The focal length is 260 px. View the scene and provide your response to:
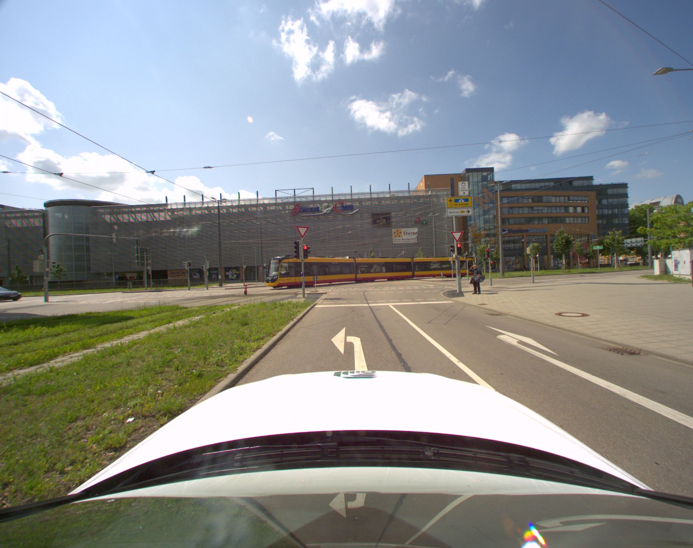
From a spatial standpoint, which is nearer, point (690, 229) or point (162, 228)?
point (690, 229)

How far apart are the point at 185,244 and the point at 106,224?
27042mm

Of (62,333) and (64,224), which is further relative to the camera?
(64,224)

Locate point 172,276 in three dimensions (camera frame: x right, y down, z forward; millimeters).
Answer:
(-51282, 1012, 74150)

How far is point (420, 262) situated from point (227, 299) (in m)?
31.3

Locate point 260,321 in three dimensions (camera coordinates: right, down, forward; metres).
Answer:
(-2.75, 1.44, 7.82)

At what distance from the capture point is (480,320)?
7.93 meters

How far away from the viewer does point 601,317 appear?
7.16m

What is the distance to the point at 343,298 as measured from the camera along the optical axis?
15.4 metres

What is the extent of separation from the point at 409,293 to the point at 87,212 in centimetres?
10034

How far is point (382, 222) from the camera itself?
71.0 meters

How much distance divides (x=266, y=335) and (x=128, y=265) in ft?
300

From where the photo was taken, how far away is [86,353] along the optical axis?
204 inches

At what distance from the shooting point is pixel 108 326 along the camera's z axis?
788 cm

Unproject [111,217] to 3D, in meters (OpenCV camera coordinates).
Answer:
(-68.69, -15.59, 74.33)

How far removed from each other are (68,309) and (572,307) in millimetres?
24448

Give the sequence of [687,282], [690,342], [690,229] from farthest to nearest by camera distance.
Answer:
1. [690,229]
2. [687,282]
3. [690,342]

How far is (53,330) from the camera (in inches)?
286

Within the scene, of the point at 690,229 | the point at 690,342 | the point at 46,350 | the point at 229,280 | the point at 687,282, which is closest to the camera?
the point at 690,342

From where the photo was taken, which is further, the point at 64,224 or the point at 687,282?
the point at 64,224

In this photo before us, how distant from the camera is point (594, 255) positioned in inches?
2754

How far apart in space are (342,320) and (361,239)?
64.2m

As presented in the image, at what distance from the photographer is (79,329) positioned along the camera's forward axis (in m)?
7.69
